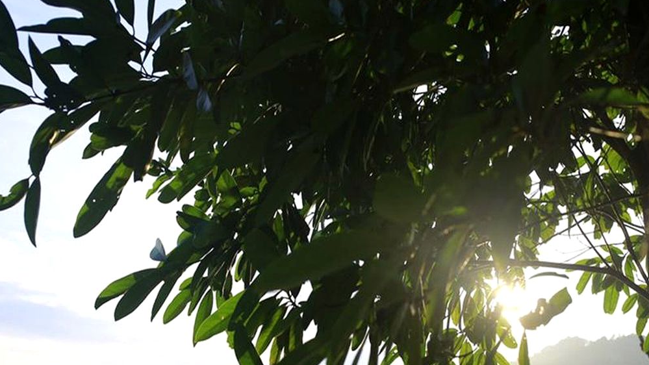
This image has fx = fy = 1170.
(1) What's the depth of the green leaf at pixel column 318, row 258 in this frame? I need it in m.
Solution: approximately 1.24m
